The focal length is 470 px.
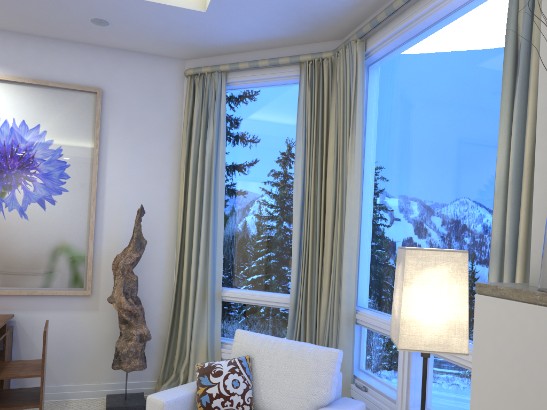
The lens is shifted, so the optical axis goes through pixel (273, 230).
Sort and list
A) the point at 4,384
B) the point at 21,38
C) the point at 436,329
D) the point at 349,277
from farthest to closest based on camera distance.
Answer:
the point at 21,38
the point at 4,384
the point at 349,277
the point at 436,329

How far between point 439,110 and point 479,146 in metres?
0.35

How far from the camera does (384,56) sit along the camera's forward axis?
2.68m

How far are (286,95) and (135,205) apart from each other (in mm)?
1342

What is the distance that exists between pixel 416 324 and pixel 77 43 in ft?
10.0

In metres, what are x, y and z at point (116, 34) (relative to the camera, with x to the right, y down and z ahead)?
(-1.04, -1.30, 3.14)

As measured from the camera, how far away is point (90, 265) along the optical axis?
10.9ft

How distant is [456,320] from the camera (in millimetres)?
1440

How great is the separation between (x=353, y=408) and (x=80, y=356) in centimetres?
209

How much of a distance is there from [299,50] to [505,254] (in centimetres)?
214

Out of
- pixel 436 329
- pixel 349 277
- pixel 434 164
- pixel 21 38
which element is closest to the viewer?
pixel 436 329

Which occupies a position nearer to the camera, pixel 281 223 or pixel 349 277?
pixel 349 277

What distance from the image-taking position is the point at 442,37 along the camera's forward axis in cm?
220

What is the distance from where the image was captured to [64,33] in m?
3.17

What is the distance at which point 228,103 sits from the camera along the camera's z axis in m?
3.47

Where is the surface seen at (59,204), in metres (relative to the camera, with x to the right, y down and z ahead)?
(-1.48, -0.18, 3.27)

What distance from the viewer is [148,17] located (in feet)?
9.39

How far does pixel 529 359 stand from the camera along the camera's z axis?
98 cm

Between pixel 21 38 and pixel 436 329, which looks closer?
pixel 436 329

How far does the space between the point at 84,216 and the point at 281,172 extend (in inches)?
55.8

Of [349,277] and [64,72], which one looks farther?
[64,72]

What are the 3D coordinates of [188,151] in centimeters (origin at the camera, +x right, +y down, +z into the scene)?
(-62, -57, 346)

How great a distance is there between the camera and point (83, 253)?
3324 mm
